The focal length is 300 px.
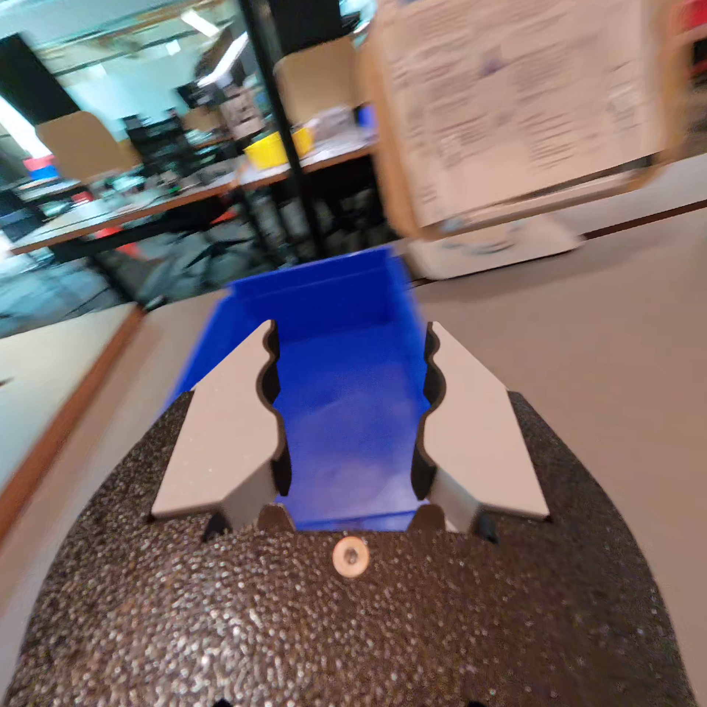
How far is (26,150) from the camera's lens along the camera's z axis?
4.157 m

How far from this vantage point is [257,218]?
1687 millimetres

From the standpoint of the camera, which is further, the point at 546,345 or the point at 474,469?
the point at 546,345

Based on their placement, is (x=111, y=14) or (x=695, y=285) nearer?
(x=695, y=285)

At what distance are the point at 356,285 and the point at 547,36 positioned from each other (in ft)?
1.086

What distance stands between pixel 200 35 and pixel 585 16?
6780 millimetres

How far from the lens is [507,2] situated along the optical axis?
31.1 cm

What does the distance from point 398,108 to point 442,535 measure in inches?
16.54

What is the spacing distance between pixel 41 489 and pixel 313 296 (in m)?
0.385

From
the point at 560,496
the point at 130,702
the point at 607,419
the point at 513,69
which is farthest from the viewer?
the point at 513,69

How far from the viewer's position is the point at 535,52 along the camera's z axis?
32.2 cm

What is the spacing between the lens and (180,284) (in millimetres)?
2474

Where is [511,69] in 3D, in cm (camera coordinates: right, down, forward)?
(17.4, -31.2, 32.6)

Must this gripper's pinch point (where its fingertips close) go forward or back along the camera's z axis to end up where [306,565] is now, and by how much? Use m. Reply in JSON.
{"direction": "back", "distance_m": 0.104}

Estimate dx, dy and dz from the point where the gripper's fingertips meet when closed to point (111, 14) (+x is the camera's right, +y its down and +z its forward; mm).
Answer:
(-3508, -4896, 4145)

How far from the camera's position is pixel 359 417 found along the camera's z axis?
31.3cm

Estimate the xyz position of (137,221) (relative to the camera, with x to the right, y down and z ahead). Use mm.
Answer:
(-1161, -708, 1594)

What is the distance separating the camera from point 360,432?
0.986 feet

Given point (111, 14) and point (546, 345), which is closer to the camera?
point (546, 345)

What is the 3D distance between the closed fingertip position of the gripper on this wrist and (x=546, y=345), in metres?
0.275

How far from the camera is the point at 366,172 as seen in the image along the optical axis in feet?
4.988

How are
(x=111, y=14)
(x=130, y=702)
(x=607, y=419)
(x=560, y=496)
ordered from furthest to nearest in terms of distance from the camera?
(x=111, y=14)
(x=607, y=419)
(x=560, y=496)
(x=130, y=702)

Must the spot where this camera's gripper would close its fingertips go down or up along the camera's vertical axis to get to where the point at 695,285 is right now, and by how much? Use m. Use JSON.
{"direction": "up", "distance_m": 0.063}

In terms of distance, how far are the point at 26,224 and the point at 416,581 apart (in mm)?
4685

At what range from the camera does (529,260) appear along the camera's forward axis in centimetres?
44.7

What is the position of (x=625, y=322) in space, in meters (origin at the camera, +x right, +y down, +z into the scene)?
(0.298, -0.034, 0.325)

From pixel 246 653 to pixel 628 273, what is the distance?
519mm
